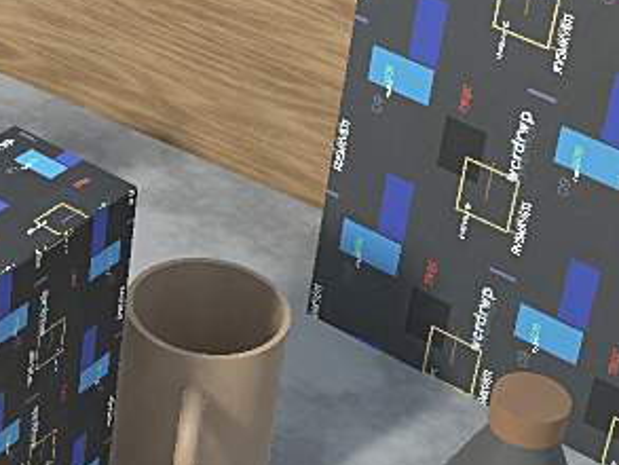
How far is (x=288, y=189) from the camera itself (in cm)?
120.7

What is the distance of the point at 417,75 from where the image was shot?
100.0 centimetres

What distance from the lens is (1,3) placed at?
125.3 cm

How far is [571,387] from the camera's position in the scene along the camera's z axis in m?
1.029

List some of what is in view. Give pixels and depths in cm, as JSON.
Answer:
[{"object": "box", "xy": [579, 136], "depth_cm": 96.4}]

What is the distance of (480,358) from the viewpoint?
1053 millimetres

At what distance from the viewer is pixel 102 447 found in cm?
88.4

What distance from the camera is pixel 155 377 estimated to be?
0.909m
